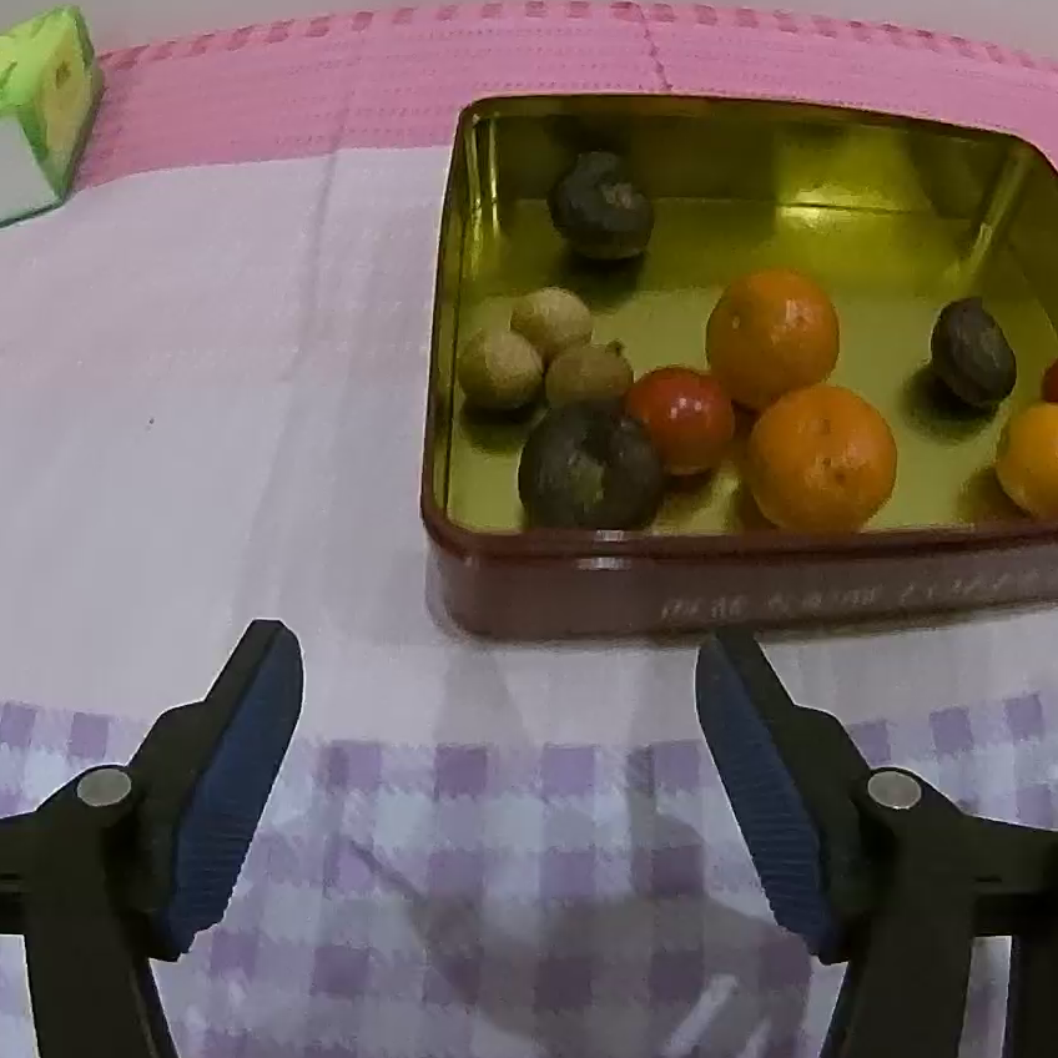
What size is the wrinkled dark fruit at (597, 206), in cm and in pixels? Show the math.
Real size ~ 3.8 cm
Edges: (572, 168), (632, 258)
Size in the image = sqrt((632 - 572)**2 + (258 - 168)**2) = 108 px
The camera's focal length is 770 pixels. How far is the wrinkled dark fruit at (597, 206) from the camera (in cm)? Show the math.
Depth = focal length * real size / size in the image = 770 * 3.8 / 108 = 27.1 cm
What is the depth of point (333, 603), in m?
0.20
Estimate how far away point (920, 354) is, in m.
0.24
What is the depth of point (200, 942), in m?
0.14
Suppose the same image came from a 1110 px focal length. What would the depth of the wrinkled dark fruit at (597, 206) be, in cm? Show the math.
Depth = focal length * real size / size in the image = 1110 * 3.8 / 108 = 39.1 cm
